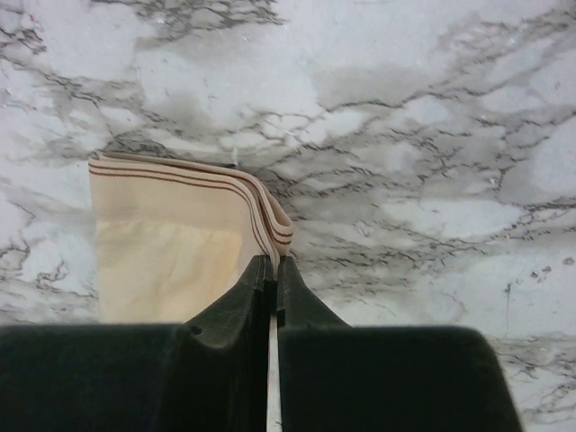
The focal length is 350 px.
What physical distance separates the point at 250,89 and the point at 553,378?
0.28 meters

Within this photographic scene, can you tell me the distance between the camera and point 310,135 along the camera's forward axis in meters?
0.19

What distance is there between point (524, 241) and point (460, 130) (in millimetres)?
79

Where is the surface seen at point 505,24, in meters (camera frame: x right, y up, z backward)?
(0.097, 0.087, -0.157)

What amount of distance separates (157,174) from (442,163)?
0.506 feet

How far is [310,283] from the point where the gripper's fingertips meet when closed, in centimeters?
8.3

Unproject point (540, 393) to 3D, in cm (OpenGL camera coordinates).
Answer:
(18.0, -12.6, -25.1)

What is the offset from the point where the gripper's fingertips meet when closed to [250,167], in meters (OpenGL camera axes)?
(-0.017, 0.048, -0.048)

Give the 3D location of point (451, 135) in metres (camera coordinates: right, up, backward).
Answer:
(0.082, 0.043, -0.180)

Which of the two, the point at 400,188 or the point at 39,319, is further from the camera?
the point at 39,319

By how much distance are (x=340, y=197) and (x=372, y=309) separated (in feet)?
0.27

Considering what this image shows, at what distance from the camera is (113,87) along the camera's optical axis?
18.4cm

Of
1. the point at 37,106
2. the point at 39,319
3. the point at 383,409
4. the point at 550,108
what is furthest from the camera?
the point at 39,319

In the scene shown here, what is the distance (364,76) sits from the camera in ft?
0.56

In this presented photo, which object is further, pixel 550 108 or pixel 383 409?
pixel 550 108

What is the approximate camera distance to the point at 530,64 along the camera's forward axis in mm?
163

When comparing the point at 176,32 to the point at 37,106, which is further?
the point at 37,106

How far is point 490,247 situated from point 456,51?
4.39 inches

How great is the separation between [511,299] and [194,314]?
0.664 ft

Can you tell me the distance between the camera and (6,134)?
201 millimetres

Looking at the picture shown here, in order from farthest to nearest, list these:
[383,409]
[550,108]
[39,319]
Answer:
[39,319] > [550,108] > [383,409]

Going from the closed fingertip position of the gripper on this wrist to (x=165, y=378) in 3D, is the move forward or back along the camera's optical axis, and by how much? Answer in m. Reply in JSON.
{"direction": "back", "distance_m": 0.116}

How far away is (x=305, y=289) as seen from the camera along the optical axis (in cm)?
10.2

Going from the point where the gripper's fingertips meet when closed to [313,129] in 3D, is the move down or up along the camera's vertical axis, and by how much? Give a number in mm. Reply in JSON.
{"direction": "up", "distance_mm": 66}

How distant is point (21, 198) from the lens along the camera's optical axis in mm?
218

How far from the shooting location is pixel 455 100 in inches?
6.79

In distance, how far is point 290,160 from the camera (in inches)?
7.61
